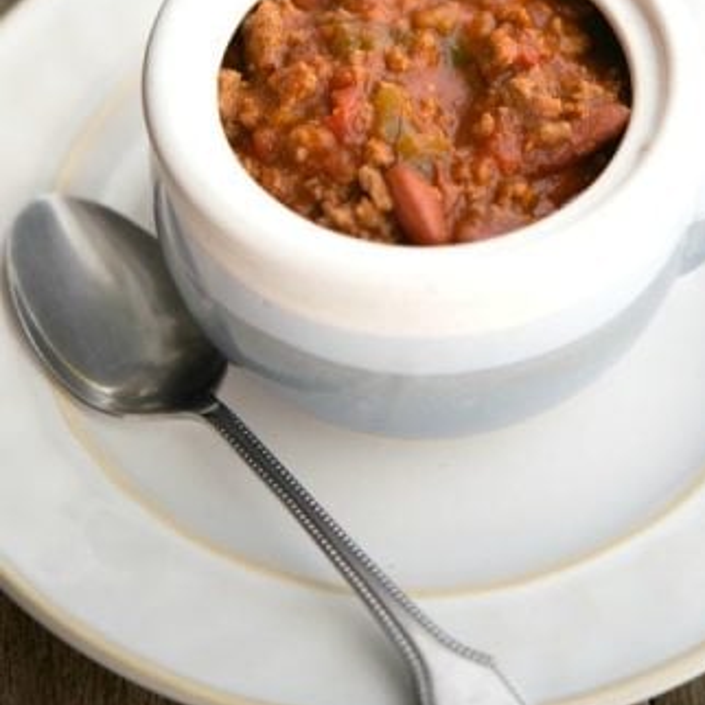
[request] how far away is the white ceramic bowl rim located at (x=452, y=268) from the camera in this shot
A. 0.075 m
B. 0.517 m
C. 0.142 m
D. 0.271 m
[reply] B
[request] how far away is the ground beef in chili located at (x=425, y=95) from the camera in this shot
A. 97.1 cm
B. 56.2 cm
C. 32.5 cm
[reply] B
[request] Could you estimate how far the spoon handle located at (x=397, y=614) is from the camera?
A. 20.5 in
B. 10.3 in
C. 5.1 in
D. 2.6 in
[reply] A
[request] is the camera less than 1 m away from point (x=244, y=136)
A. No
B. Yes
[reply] B
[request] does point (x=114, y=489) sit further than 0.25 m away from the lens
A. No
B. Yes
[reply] B
